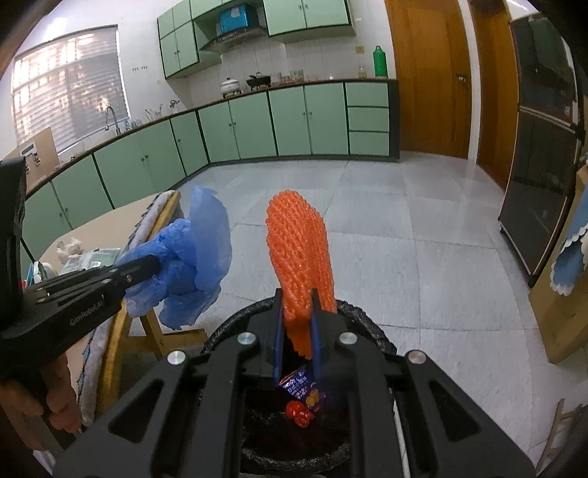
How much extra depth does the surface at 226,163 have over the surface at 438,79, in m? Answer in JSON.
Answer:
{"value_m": 0.91}
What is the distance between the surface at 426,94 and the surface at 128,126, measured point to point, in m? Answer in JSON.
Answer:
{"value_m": 3.20}
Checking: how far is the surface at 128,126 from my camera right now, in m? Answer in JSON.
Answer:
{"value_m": 1.72}
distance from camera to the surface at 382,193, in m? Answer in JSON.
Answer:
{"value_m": 1.37}
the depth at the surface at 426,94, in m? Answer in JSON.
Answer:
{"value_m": 1.67}
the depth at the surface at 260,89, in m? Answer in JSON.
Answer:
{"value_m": 1.79}
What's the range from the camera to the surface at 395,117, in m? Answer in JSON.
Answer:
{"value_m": 1.56}
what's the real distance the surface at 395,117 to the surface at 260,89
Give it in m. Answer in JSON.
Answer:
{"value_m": 1.27}
